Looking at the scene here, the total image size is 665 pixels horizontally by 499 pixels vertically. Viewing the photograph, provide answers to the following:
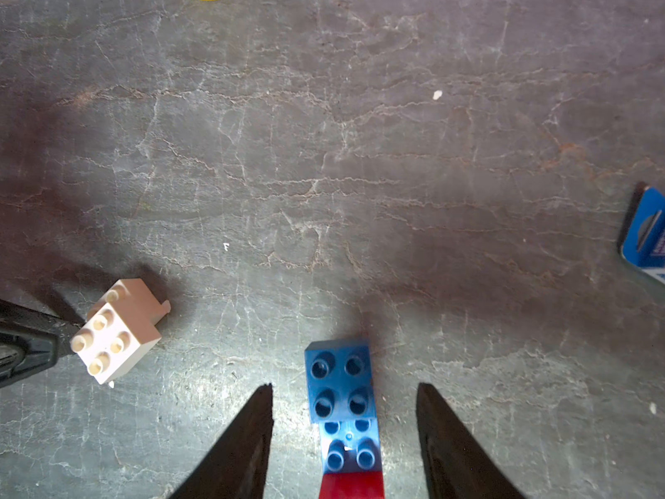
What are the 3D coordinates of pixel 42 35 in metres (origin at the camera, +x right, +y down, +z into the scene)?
(-0.236, -0.163, 0.232)

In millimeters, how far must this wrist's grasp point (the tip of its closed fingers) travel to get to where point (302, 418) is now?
114

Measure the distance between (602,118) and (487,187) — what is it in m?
0.090

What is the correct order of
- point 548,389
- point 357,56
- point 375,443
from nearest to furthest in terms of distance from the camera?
point 375,443
point 548,389
point 357,56

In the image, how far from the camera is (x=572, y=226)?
0.597ft

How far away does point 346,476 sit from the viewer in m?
0.144

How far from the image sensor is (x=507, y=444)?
0.583 ft

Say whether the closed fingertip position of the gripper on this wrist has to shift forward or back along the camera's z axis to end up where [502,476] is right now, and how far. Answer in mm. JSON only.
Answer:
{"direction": "back", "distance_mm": 36}

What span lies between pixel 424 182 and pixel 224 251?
150 millimetres

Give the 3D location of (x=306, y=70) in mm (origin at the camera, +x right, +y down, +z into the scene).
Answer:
(-19, -124, 208)

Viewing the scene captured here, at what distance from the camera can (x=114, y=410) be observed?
0.204m

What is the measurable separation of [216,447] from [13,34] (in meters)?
0.355

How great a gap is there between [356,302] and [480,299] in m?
0.083

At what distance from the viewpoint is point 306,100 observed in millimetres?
206

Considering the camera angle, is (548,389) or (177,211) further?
(177,211)

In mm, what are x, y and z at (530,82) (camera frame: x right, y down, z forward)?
(140, -109, 191)

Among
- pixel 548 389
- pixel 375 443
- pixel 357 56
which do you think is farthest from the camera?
pixel 357 56

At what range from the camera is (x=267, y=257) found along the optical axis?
201mm

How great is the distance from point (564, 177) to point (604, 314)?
0.288 ft

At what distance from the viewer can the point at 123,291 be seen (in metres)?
0.188

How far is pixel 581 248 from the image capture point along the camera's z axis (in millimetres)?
181

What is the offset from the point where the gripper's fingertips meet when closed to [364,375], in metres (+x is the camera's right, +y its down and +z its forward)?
(0.012, 0.006, 0.036)

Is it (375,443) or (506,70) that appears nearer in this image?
(375,443)

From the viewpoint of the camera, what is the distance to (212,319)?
20.2cm

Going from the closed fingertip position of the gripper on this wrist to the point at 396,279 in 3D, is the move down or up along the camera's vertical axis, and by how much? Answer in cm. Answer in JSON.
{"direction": "up", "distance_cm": 3.0}

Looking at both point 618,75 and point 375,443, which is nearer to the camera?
point 375,443

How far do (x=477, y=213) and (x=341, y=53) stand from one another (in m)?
0.147
